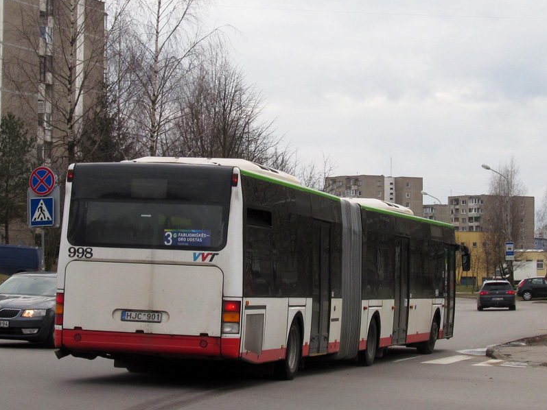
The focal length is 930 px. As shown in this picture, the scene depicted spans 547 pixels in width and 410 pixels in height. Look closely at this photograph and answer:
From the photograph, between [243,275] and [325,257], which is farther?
[325,257]

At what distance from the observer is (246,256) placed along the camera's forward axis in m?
11.7

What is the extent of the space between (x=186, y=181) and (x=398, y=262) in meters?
8.22

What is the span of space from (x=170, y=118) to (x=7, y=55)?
25246 millimetres

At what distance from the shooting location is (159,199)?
11.6 metres

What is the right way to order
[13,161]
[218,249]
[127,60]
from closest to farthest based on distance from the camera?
[218,249]
[127,60]
[13,161]

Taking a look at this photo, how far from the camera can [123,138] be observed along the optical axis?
34813 mm

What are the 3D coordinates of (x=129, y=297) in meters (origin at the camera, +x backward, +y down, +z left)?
(-11.47, 1.14, 1.77)

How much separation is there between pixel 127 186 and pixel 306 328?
3.89 meters

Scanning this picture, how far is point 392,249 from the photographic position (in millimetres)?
18654

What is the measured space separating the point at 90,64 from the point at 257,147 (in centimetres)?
821

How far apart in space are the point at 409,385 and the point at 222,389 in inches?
113

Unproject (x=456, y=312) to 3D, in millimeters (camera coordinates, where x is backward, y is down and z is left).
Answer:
(-47472, 5416, -9240)

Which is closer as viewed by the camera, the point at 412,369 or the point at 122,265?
the point at 122,265

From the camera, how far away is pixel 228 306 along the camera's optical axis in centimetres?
1134

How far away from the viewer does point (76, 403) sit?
9894 mm

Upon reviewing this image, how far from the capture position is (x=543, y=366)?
16897 millimetres

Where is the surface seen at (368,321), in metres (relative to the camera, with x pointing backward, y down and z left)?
(-17.25, 2.15, -1.75)

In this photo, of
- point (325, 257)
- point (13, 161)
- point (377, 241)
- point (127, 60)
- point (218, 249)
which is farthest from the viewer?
point (13, 161)

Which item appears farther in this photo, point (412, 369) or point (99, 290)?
point (412, 369)

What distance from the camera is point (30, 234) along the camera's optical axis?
6224 cm

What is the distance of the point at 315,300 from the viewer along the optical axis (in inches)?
569

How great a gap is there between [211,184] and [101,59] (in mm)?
21714
